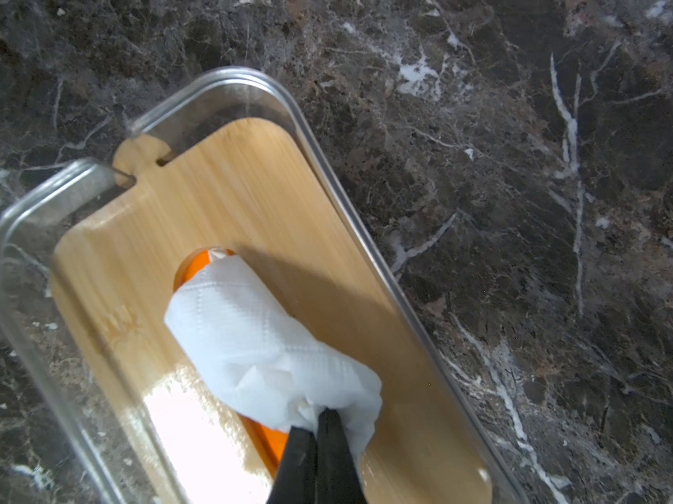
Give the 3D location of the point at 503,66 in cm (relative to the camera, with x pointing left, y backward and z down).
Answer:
(-11.5, -21.1, -12.1)

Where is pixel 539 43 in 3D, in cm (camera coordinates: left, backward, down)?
(-13.9, -21.4, -13.5)

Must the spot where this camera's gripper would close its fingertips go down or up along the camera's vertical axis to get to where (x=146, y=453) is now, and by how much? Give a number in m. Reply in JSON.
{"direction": "down", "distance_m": 0.019}

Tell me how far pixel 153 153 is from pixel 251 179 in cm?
3.9

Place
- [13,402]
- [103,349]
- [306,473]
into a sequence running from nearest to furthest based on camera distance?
1. [306,473]
2. [103,349]
3. [13,402]

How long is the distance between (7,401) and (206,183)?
0.764 ft

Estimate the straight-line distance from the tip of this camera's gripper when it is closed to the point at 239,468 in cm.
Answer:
3.8

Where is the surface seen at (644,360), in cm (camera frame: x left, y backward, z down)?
(-20.9, -21.0, 6.9)

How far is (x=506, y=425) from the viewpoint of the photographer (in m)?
0.202

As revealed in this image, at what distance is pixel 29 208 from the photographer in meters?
0.089

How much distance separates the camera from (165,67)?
194mm

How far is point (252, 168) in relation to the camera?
0.106 meters

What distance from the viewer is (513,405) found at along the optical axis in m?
0.203

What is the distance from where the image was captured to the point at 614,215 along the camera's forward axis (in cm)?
21.3

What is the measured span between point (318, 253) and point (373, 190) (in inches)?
4.24

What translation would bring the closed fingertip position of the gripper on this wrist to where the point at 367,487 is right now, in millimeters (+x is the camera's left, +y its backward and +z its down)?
(-19, -12, 29)

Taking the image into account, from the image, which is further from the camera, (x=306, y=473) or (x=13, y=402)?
(x=13, y=402)

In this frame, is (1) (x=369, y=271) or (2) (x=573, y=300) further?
(2) (x=573, y=300)

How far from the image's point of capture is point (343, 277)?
0.352 feet

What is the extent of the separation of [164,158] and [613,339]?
0.291 m

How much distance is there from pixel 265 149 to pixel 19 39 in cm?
24.2

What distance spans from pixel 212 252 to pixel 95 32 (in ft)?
0.699

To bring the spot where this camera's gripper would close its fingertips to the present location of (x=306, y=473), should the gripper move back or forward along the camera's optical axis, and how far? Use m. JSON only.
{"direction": "back", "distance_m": 0.028}

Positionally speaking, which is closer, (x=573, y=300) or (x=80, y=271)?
(x=80, y=271)

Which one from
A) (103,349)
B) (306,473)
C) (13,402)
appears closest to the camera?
(306,473)

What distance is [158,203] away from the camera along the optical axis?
10.3 centimetres

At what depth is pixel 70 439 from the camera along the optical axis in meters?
0.180
